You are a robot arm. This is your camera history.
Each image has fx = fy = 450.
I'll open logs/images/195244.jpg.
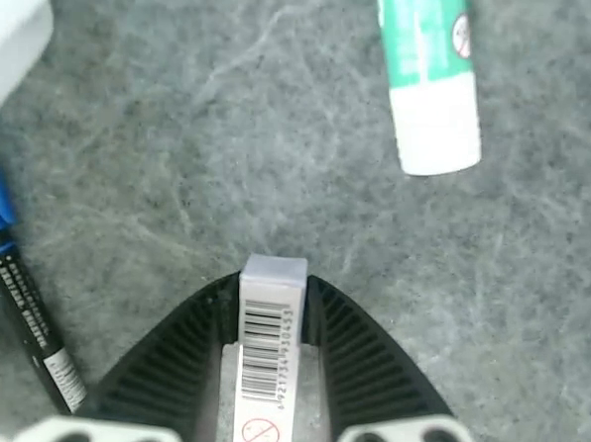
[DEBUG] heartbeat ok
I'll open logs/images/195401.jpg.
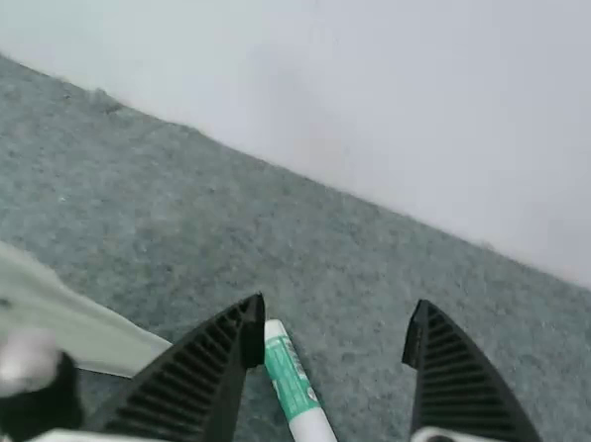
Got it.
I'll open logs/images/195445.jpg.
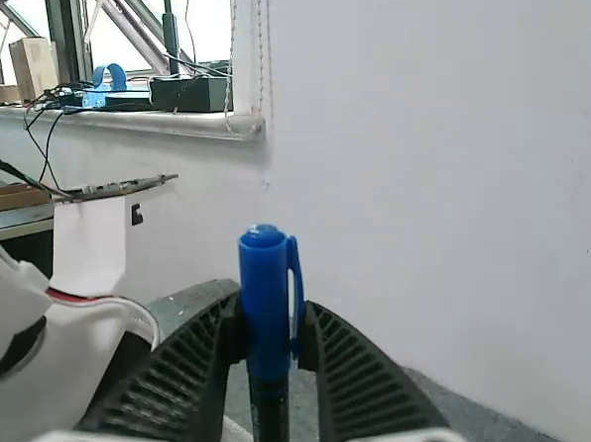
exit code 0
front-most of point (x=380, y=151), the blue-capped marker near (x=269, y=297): blue-capped marker near (x=269, y=297)
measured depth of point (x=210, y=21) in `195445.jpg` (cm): 99.2
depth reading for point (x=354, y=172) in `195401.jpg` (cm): 39.1
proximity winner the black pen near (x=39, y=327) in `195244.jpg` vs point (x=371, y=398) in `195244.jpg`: point (x=371, y=398) in `195244.jpg`
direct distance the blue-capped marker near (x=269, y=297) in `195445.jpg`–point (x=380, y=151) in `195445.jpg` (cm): 37.0
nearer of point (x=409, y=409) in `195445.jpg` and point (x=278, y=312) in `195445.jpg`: point (x=409, y=409) in `195445.jpg`
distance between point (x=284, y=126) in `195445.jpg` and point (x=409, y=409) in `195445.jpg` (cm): 49.8
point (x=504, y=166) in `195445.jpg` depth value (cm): 38.0
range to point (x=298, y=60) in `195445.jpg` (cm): 51.9
